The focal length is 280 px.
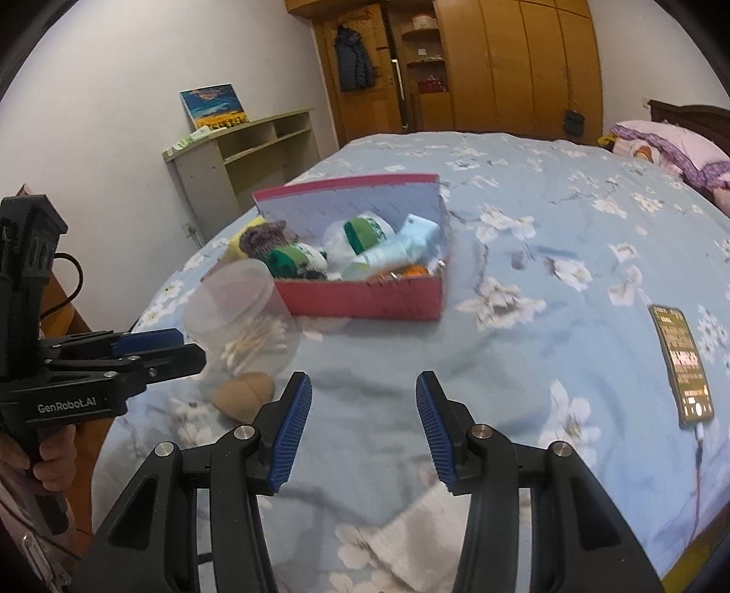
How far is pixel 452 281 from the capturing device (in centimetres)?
29.2

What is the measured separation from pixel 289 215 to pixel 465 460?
0.407 m

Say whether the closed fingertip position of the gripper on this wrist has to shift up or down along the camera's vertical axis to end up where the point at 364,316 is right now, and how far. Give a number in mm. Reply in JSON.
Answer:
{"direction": "up", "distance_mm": 27}

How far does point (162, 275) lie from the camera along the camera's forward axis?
1.251m

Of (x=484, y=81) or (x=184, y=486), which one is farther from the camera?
(x=484, y=81)

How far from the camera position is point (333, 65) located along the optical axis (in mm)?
2386

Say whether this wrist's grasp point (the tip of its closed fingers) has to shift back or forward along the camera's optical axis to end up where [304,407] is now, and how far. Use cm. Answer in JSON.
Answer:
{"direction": "back", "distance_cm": 2.2}

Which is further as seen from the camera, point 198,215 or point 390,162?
point 198,215

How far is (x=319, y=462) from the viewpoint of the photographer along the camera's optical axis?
0.176 m

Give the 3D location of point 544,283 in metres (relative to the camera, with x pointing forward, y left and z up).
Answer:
(0.265, -0.197, 0.025)

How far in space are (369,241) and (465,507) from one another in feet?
0.958

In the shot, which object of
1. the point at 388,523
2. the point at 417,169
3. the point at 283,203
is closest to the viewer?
the point at 388,523

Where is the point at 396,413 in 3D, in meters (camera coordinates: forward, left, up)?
(0.195, -0.022, -0.079)

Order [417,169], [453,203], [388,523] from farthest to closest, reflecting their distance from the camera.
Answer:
[417,169] > [453,203] > [388,523]

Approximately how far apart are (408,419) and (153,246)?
61.97 inches

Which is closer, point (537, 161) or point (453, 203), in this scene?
point (453, 203)

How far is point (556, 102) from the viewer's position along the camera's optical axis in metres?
1.654

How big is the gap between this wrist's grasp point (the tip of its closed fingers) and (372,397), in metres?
0.086

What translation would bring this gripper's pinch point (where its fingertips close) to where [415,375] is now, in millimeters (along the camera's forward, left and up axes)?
(88, -39, -18)

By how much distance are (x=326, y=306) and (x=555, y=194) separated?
0.527 metres

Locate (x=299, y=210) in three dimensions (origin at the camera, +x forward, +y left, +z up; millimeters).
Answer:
(393, 98, 142)

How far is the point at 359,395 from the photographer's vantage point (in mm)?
212

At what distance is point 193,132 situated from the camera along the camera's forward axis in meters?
1.133

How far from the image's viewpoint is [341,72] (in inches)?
92.51

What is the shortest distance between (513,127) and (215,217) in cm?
264.9

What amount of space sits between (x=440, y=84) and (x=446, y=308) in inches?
120.59

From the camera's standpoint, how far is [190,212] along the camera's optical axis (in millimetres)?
1354
